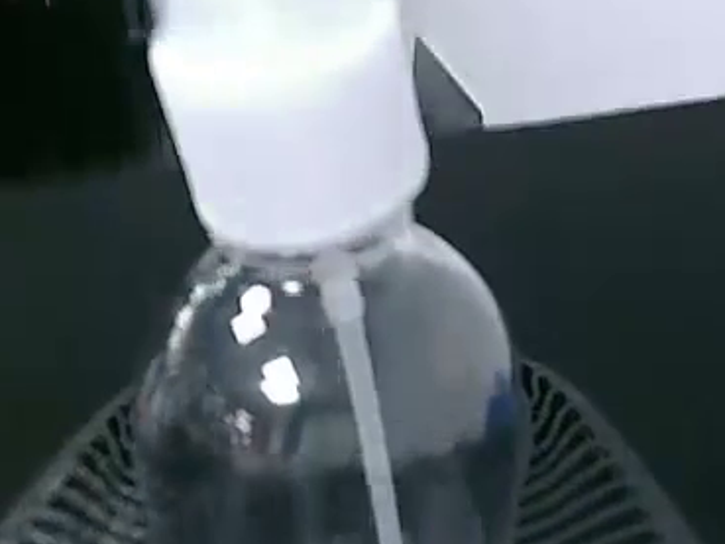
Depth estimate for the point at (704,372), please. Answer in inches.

13.2 inches, roughly.

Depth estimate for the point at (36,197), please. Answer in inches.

16.0 inches, roughly.

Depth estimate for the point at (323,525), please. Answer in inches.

3.8 inches, roughly.

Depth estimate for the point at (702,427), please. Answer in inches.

12.4 inches, roughly.

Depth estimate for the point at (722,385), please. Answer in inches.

13.0 inches, roughly.

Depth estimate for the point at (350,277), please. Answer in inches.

3.7 inches, roughly.

